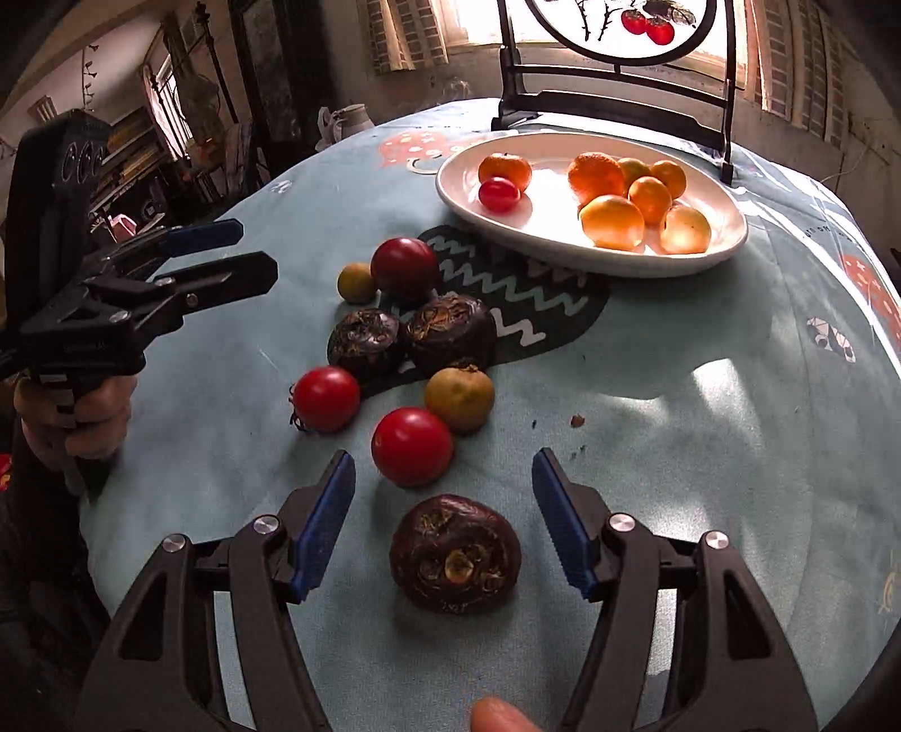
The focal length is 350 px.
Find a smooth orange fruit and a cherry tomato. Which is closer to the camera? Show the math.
Smooth orange fruit: pixel (611, 222), depth ≈ 17.5 cm
Cherry tomato: pixel (411, 443), depth ≈ 12.1 cm
Comparison: 12.1 < 17.5
Closer to the camera: cherry tomato
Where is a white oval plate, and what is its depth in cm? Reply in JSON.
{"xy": [545, 222], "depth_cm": 23.0}
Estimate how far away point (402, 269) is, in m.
0.187
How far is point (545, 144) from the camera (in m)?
0.303
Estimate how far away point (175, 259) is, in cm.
34.0
